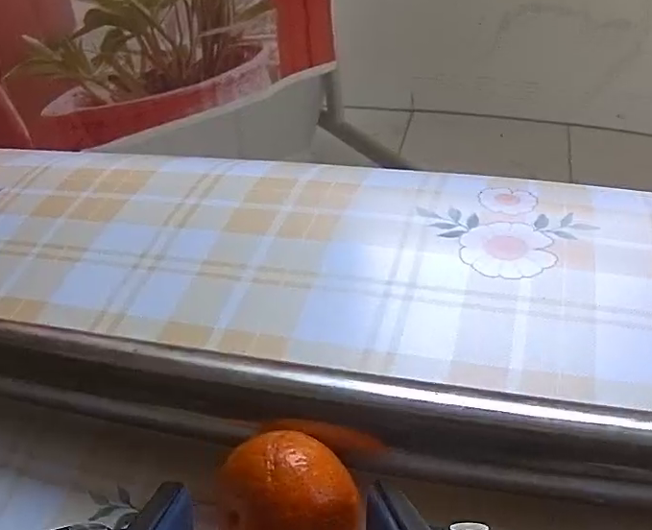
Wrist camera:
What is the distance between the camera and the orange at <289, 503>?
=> around 165 mm
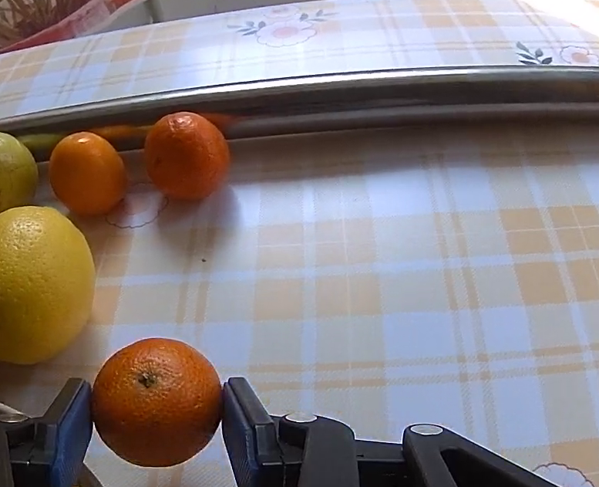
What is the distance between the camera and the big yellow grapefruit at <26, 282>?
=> around 182 mm
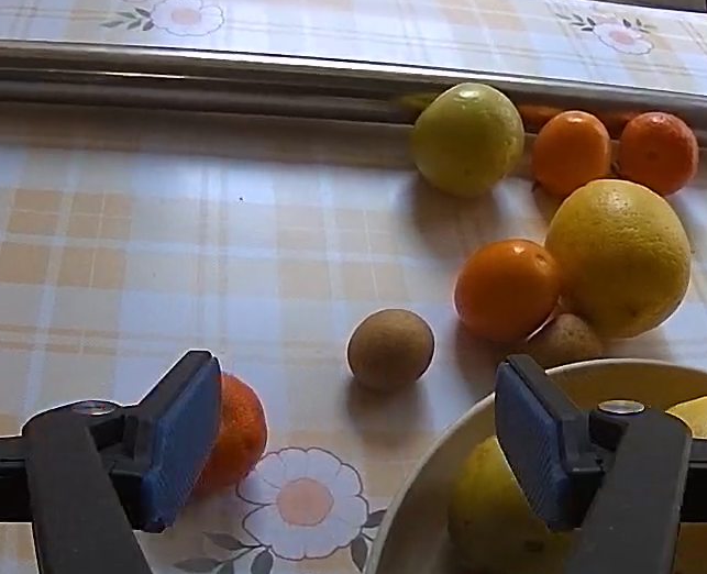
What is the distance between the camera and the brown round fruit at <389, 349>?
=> around 271 mm
